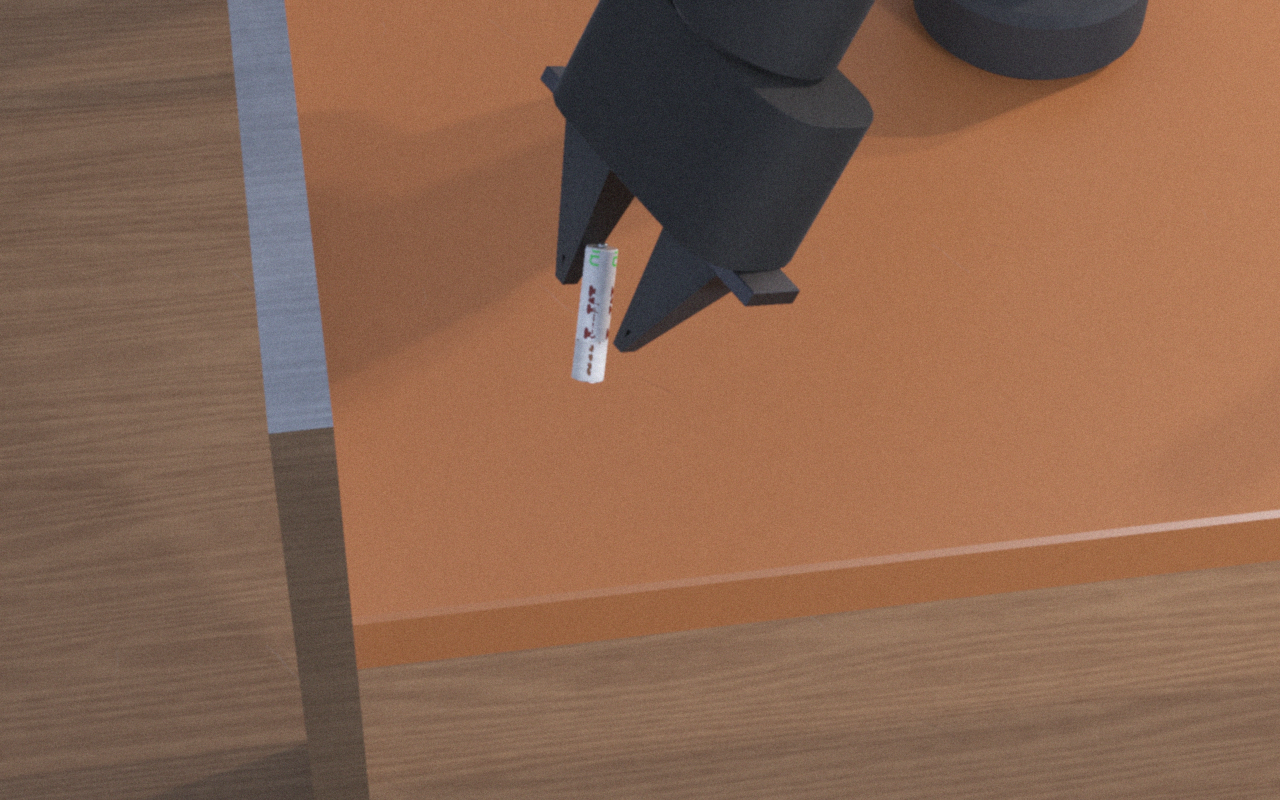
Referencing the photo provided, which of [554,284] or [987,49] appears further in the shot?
[987,49]

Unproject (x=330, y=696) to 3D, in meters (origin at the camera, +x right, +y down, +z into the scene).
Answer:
(-0.108, 0.103, 0.942)

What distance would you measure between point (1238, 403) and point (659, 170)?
290 mm

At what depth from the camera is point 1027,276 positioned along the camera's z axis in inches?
41.06

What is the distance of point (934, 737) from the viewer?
1.90 metres

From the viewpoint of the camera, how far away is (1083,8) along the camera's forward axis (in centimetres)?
109.3

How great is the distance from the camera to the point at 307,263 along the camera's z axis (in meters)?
0.88

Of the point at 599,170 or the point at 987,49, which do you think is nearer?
the point at 599,170

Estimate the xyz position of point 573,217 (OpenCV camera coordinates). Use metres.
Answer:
(-0.022, -0.059, 0.877)

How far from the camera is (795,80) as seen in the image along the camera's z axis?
80.9cm

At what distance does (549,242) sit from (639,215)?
0.04 metres

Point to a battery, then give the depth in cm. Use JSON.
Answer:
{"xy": [594, 312], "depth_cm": 87.6}

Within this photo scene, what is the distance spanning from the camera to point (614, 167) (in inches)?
32.91

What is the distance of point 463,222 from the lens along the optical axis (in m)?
1.05

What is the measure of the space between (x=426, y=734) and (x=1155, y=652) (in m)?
0.53

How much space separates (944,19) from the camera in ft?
3.65

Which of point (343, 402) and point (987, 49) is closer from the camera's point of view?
point (343, 402)

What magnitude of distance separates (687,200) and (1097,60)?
0.35m
